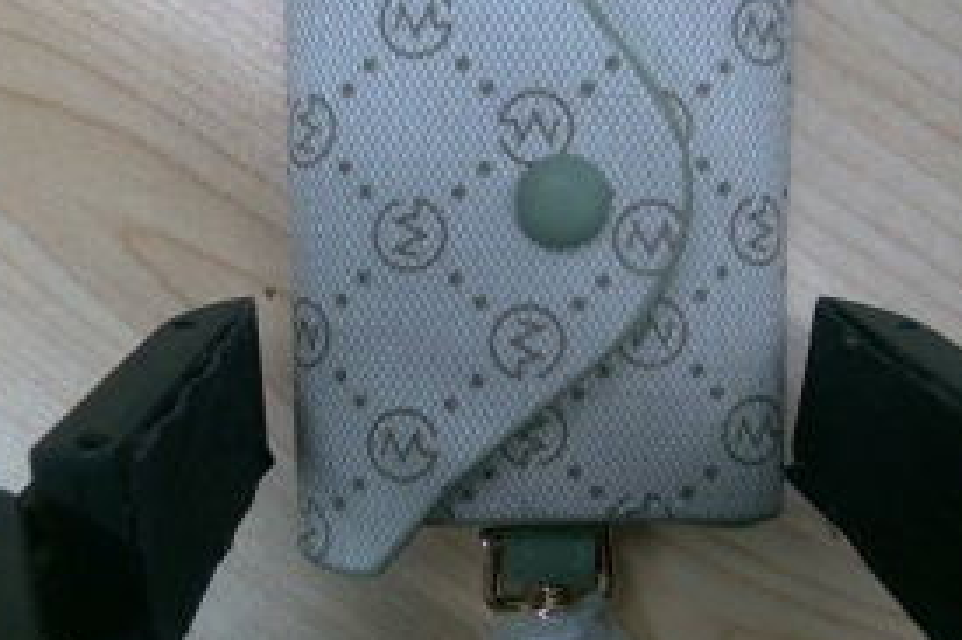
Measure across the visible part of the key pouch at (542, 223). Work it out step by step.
Real span: about 5.6 cm
Edge pixels: (295, 223), (781, 223)
Span in pixels = 781 - 295 = 486 px
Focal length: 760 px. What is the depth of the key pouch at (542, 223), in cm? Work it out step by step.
Depth = focal length * real span / span in pixels = 760 * 5.6 / 486 = 8.8 cm
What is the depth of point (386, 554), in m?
0.092
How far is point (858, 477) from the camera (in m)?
0.079
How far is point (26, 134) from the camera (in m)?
0.113
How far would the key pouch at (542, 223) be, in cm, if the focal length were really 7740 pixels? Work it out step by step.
Depth = focal length * real span / span in pixels = 7740 * 5.6 / 486 = 89.2 cm
